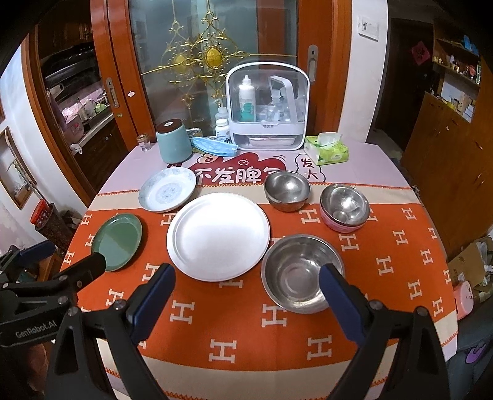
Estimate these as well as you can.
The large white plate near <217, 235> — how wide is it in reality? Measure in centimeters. ~22.7 cm
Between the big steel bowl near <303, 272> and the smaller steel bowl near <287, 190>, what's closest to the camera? the big steel bowl
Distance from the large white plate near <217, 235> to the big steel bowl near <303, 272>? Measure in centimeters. ~19.9 cm
